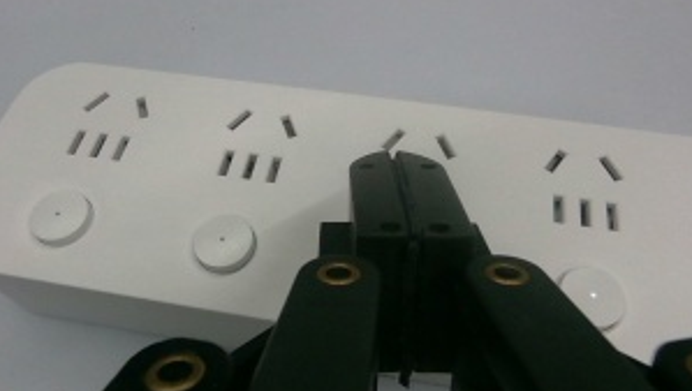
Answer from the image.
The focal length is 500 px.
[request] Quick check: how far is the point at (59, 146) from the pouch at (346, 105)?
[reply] No pouch in view, so I can't say.
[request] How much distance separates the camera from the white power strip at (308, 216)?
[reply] ~4.8 inches
